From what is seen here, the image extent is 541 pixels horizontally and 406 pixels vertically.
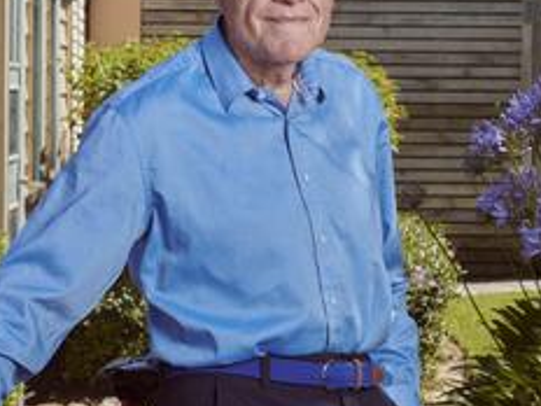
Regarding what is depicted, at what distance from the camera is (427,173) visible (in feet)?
71.3

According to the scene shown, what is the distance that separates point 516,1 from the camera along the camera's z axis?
859 inches

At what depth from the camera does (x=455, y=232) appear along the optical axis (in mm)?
21682

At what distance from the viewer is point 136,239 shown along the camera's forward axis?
3.81 meters

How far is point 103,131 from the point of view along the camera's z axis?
3.79 m

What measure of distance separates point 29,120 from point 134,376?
1172 centimetres

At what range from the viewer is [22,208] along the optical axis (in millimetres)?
14659

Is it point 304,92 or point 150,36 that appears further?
point 150,36

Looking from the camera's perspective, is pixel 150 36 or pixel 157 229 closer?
pixel 157 229

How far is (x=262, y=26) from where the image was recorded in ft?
12.8

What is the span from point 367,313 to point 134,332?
9.67 m

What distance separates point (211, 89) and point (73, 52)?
51.0 feet

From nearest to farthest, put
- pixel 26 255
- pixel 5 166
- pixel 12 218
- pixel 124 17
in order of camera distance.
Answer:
pixel 26 255 < pixel 5 166 < pixel 12 218 < pixel 124 17

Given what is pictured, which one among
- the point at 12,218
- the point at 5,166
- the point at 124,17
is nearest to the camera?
the point at 5,166

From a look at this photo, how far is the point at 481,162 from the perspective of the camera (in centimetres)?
639

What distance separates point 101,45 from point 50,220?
17723 millimetres

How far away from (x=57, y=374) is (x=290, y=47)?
10.2m

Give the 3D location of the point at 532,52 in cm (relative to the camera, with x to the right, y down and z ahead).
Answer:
(238, -137, 2198)

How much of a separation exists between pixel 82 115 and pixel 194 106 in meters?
14.0

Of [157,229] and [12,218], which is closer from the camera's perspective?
[157,229]

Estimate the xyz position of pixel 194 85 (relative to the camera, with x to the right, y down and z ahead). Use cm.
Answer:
(-12, -19, 390)

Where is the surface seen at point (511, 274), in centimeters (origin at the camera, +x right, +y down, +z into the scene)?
(216, 64, 2156)

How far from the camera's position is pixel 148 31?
70.4ft
